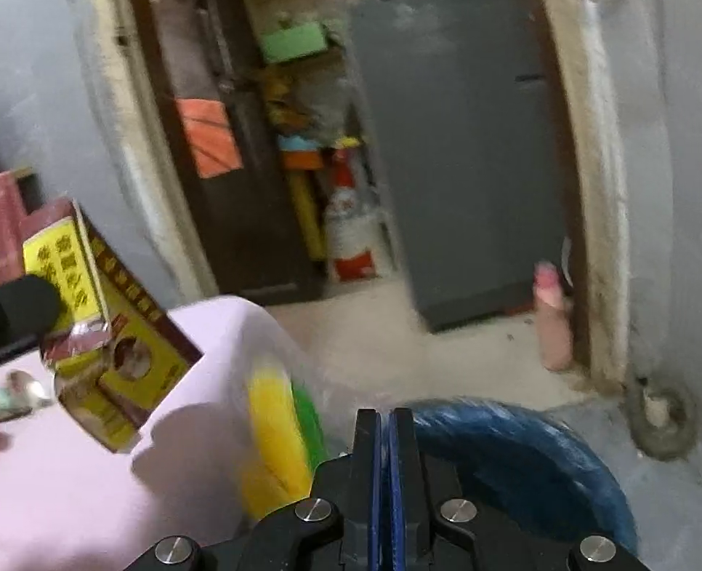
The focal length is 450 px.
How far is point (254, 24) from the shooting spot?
158.6 cm

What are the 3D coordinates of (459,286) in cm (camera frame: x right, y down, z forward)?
(27.4, 0.3, 111.1)

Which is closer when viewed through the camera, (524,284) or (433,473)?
(433,473)

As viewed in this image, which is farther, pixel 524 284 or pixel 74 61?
pixel 524 284

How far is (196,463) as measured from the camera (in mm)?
223

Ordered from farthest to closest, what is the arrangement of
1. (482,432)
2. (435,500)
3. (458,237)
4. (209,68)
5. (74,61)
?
(209,68) > (458,237) > (74,61) > (482,432) > (435,500)

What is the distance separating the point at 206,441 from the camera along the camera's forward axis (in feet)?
0.78

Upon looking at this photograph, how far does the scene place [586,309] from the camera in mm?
769

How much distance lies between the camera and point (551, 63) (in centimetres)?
62.9

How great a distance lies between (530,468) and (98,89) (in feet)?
2.59

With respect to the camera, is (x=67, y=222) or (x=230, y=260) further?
(x=230, y=260)

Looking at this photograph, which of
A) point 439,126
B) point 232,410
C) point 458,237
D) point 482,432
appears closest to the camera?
point 232,410

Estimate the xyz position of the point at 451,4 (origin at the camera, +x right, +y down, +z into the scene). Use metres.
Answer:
(0.215, -0.633, 0.843)

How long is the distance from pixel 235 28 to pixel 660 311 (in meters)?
1.51

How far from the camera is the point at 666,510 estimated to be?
0.50 meters

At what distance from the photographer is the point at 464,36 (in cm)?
87.2

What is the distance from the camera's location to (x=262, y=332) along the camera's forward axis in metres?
0.38

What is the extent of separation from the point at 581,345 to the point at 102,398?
87.6cm

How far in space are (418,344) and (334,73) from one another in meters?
1.16

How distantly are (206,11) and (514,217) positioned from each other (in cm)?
118.8

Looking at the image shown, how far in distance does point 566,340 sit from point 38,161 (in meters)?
1.10

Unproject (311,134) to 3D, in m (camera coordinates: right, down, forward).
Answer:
(-0.152, -0.567, 1.612)

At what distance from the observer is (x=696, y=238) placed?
53.5 cm
